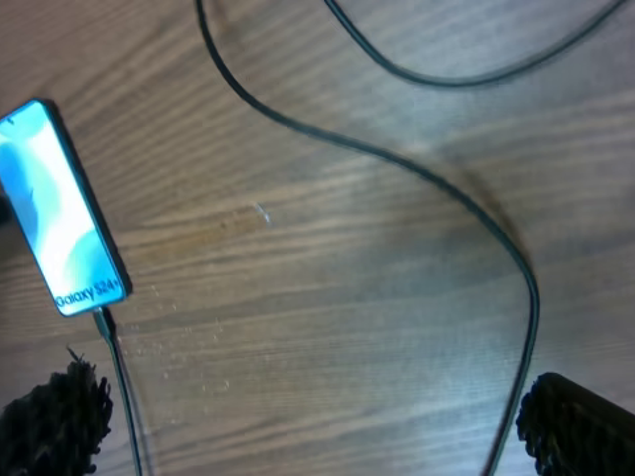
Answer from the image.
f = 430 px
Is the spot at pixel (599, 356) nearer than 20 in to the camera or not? Yes
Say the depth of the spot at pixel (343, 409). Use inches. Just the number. 11.7
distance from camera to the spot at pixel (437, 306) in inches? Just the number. 10.3
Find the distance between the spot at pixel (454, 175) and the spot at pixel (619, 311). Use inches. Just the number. 4.6
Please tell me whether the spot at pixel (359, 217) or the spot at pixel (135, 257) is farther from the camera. spot at pixel (135, 257)
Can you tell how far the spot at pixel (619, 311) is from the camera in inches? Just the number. 9.1
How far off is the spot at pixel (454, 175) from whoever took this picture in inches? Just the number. 9.5
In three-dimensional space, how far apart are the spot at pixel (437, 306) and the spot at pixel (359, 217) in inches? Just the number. 2.8
